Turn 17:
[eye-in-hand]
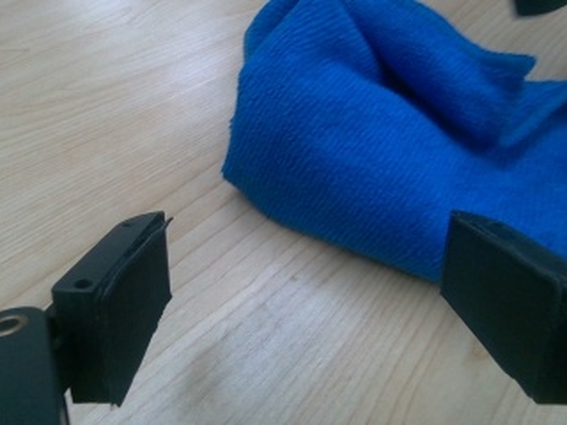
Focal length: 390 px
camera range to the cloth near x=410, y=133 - 15 cm.
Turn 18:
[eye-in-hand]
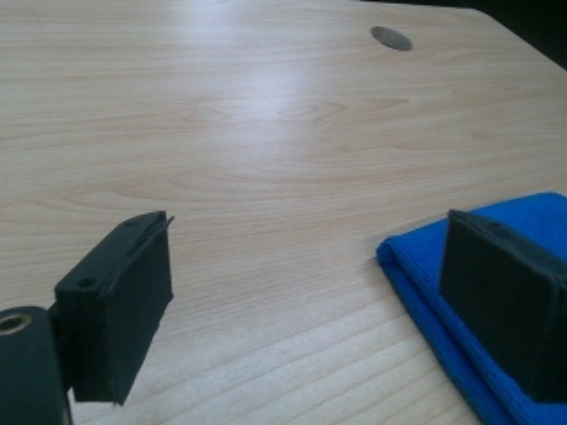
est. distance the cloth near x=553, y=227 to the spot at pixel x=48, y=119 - 31 cm.
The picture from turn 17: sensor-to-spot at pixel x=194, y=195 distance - 17 cm.
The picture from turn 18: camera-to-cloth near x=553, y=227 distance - 24 cm.
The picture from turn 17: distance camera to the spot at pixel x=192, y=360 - 13 cm.
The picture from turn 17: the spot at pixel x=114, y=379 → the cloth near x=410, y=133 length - 13 cm.
